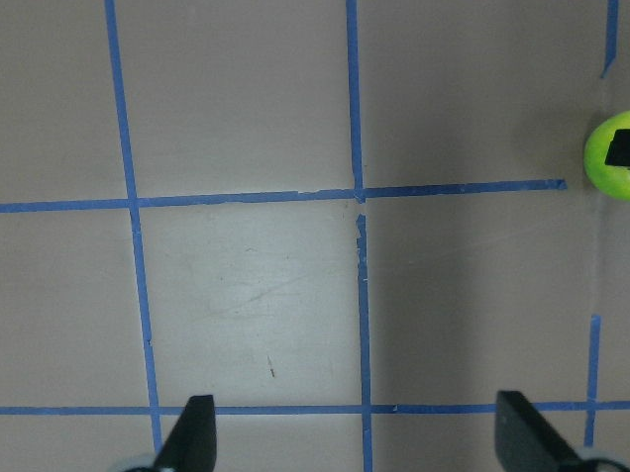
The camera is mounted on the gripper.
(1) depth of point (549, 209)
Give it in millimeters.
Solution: 460 mm.
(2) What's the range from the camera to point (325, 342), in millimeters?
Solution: 499 mm.
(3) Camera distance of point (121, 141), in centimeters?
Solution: 47.8 cm.
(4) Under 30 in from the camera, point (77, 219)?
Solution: Yes.
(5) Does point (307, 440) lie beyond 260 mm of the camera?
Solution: Yes.
